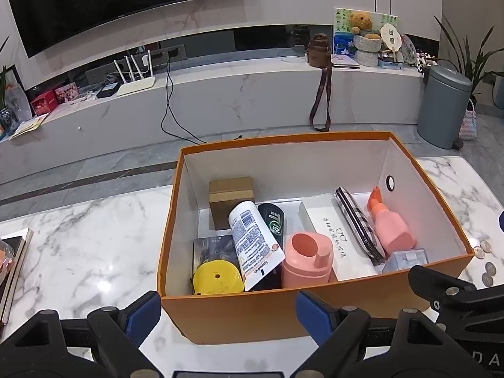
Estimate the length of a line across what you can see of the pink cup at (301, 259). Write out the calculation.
Real span ~ 4.8 cm
Endpoints: (284, 259), (333, 260)
Apparent span = sqrt((333 - 284)**2 + (260 - 259)**2) = 49 px
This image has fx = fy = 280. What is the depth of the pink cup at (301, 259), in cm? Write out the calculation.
Distance = focal length * real span / apparent span = 280 * 4.8 / 49 = 27.4 cm
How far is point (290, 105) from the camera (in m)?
1.216
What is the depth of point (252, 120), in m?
1.279
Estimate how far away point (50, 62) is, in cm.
115.2
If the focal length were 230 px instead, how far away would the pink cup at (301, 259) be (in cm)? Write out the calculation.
Distance = focal length * real span / apparent span = 230 * 4.8 / 49 = 22.5 cm
